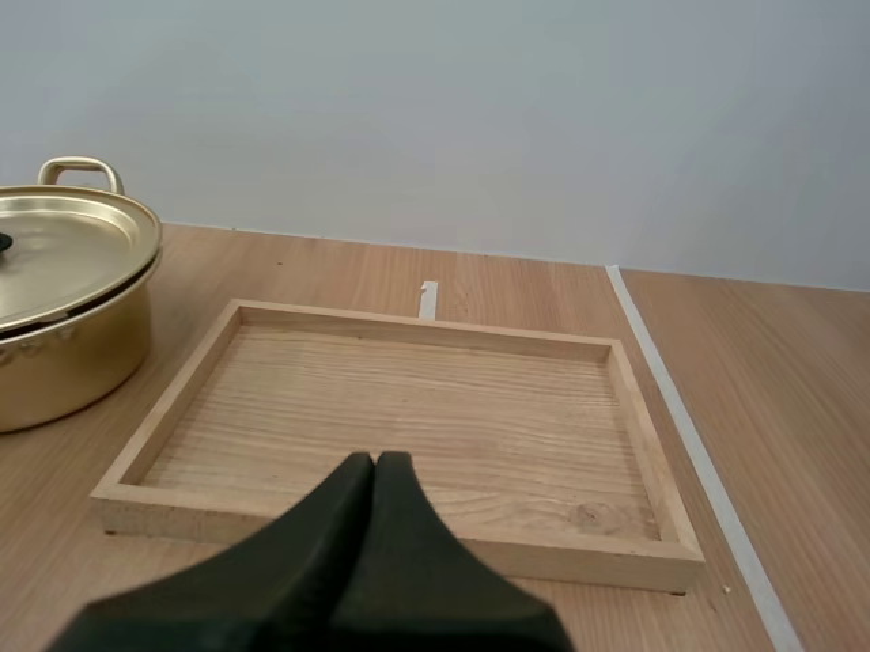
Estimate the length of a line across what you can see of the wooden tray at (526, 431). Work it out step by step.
Physical size: about 25.9 cm
Edges: (149, 413), (668, 469)
Size in pixels = sqrt((668 - 149)^2 + (469 - 413)^2) = 522 px
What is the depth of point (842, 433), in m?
0.33
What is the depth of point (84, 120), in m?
0.43
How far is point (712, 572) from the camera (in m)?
0.24
